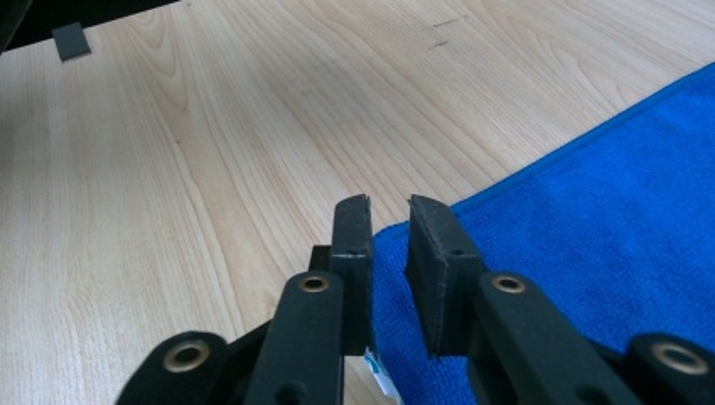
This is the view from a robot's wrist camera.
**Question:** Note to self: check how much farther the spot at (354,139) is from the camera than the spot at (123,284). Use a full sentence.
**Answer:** The additional distance from the camera to the spot at (354,139), beyond the spot at (123,284), is 0.044 m.

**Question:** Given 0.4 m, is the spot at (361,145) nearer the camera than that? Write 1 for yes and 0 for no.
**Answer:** 1

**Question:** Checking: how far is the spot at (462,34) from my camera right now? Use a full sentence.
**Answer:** The spot at (462,34) appears at a camera distance of 0.259 m.

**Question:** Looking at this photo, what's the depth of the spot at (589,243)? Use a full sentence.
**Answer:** The spot at (589,243) appears at a camera distance of 0.161 m.

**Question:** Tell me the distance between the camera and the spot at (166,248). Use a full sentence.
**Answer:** The spot at (166,248) lies at roughly 0.172 m from the camera.

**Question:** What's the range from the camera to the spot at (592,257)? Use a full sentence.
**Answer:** The distance between the lens and the spot at (592,257) is 0.157 m.

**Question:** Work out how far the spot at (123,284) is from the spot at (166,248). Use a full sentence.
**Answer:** In the real scene, the spot at (123,284) and the spot at (166,248) are separated by 0.022 m, point to point.

